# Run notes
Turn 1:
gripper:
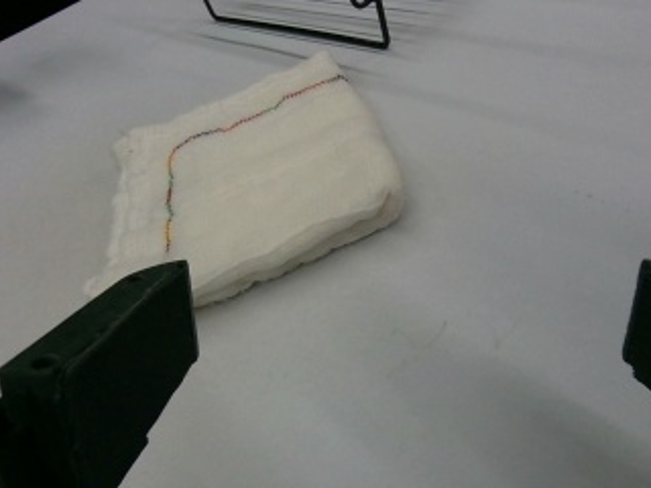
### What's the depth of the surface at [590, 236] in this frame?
approximately 0.155 metres

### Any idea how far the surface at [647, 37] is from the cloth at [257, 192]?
approximately 0.220 metres

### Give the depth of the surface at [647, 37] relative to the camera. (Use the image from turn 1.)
approximately 0.218 metres

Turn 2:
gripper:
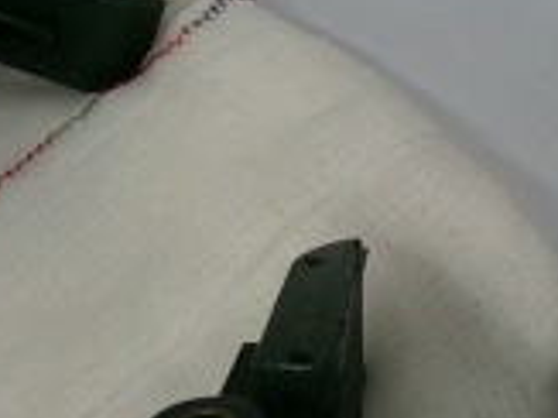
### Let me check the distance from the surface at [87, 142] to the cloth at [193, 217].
approximately 0.033 metres

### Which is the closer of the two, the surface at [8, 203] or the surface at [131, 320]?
the surface at [131, 320]

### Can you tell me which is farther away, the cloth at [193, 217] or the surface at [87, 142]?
the surface at [87, 142]

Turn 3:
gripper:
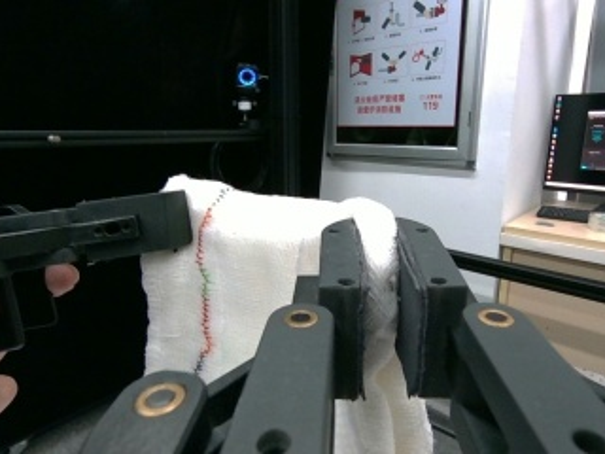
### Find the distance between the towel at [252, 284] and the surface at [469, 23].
approximately 1.349 metres

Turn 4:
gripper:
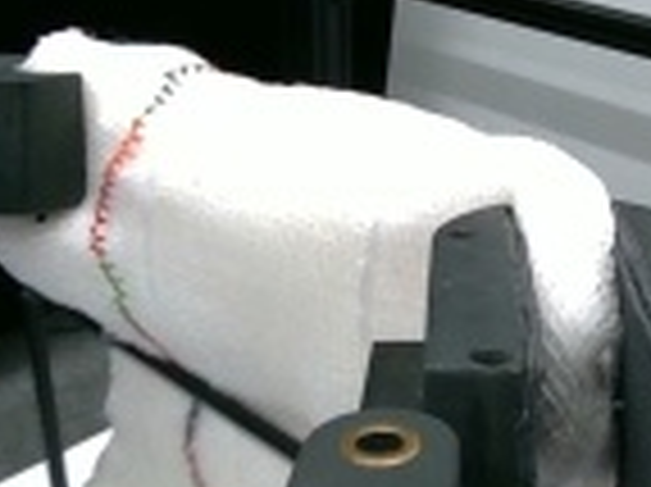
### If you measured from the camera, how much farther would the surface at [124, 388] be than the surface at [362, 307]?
approximately 0.060 metres

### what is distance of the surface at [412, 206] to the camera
approximately 0.124 metres

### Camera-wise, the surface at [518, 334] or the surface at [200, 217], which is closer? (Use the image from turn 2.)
the surface at [518, 334]

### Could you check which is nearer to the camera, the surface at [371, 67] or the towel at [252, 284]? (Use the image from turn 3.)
the towel at [252, 284]

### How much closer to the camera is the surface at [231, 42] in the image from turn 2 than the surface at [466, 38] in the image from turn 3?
1.085 metres

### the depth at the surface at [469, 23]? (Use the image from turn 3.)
approximately 1.220 metres

